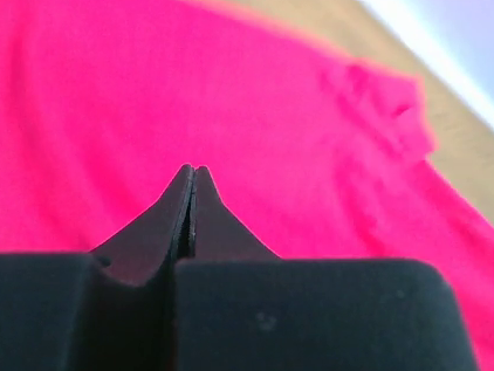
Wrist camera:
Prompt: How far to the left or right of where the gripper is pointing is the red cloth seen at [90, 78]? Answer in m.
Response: 0.088 m to the left

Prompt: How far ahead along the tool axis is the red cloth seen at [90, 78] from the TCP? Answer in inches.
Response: 6.8 in

